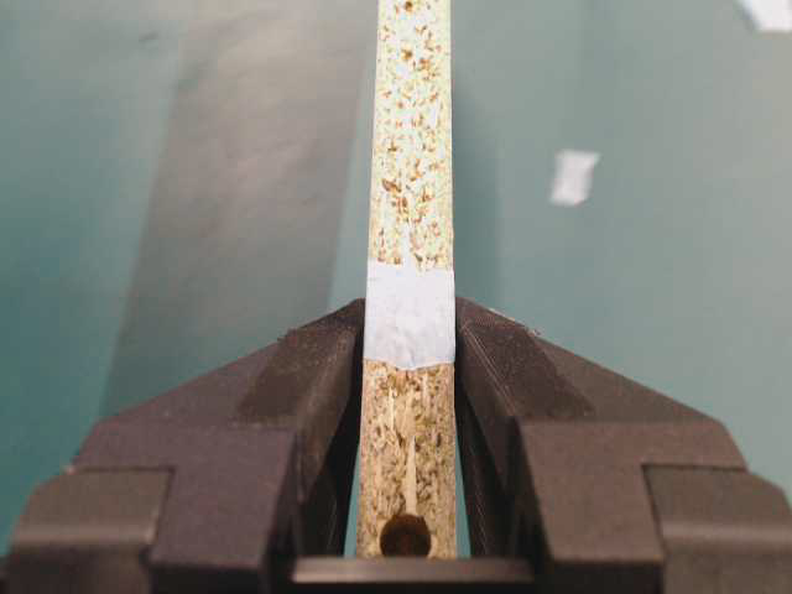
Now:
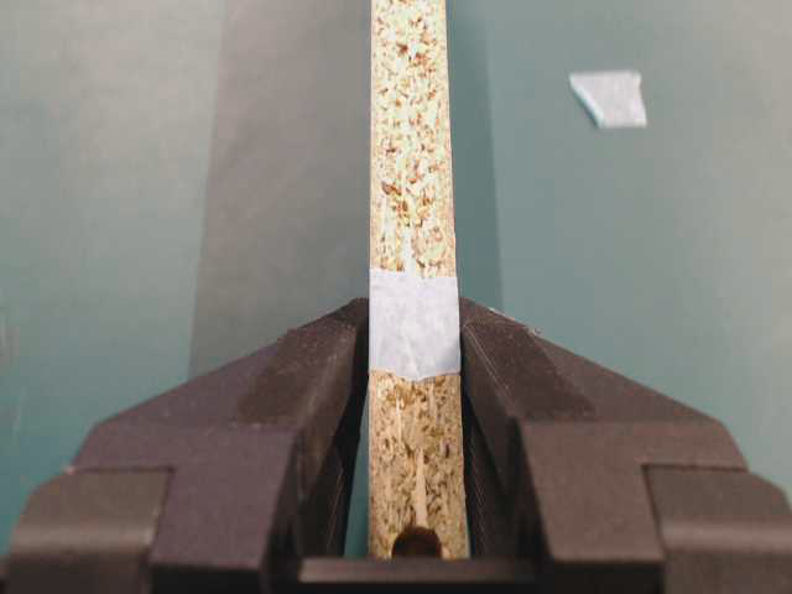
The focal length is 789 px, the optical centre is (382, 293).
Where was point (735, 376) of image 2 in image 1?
out of view
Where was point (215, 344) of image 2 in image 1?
hidden
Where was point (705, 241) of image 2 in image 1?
out of view
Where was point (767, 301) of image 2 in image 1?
out of view
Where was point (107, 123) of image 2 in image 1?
out of view
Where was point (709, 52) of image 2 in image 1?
out of view
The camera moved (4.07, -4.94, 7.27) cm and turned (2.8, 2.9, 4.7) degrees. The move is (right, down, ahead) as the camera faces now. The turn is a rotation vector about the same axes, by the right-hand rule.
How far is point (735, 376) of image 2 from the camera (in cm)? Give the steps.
In image 1: out of view, so can't triangulate
Estimated depth ≈ 20.6 cm
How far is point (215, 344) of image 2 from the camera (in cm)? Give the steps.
In image 1: hidden, so can't triangulate
Estimated depth ≈ 20.4 cm
